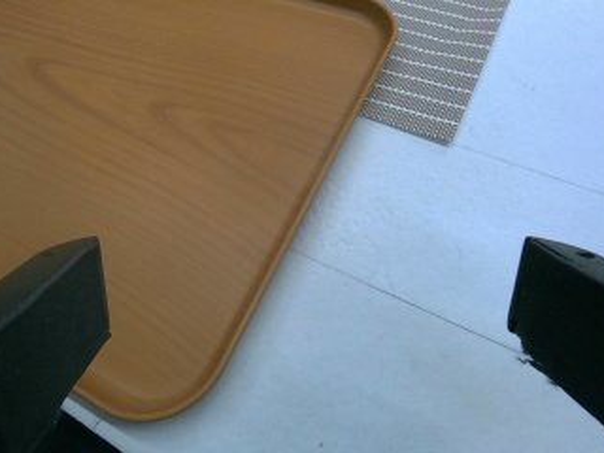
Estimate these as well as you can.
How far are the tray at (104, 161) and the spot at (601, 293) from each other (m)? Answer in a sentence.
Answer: Taking depth into account, the tray at (104, 161) and the spot at (601, 293) are 0.218 m apart.
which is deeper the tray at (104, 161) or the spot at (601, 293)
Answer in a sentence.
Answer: Checking the tray at (104, 161) against the spot at (601, 293), the farther from the camera turns out to be the tray at (104, 161).
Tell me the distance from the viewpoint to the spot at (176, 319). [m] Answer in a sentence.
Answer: The camera sees the spot at (176, 319) at a depth of 0.176 m.
